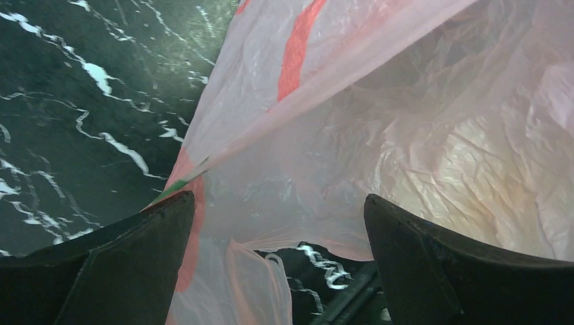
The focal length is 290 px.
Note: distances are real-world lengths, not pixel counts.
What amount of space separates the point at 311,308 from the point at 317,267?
5.8 centimetres

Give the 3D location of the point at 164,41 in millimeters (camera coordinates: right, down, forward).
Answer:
(-98, -103, 243)

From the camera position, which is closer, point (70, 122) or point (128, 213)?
point (70, 122)

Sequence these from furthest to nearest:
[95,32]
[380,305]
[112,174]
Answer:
1. [380,305]
2. [112,174]
3. [95,32]

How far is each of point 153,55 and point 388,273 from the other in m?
0.238

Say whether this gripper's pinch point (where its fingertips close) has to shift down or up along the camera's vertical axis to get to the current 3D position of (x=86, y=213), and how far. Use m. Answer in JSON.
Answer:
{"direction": "down", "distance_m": 0.025}

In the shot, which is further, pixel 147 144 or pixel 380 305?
pixel 380 305

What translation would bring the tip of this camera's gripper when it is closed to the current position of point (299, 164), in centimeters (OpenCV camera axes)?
(2.0, -1.8, 14.9)

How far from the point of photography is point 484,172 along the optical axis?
317 mm

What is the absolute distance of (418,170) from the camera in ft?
1.018

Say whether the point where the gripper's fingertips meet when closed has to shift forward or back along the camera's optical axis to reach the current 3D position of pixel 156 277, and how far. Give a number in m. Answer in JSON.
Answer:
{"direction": "back", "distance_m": 0.039}

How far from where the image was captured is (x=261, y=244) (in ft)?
1.031

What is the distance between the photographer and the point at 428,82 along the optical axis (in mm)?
297

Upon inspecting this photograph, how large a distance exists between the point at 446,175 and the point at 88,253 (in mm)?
332

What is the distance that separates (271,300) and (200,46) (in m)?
0.275

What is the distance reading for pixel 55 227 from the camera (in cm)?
25.4

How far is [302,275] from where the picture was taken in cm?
34.2

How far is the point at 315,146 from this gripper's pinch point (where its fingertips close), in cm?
15.8

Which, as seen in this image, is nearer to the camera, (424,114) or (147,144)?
(147,144)

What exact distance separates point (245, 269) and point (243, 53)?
0.716 ft

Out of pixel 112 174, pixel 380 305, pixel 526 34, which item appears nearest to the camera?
pixel 112 174

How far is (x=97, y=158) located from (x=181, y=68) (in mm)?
106

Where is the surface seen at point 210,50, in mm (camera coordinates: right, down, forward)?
(-62, -100, 254)

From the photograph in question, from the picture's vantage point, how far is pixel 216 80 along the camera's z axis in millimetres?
260

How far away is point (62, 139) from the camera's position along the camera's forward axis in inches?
9.41

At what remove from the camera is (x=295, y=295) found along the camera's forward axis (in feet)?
1.136

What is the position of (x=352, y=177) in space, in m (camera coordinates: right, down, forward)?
(0.073, 0.012, 0.304)
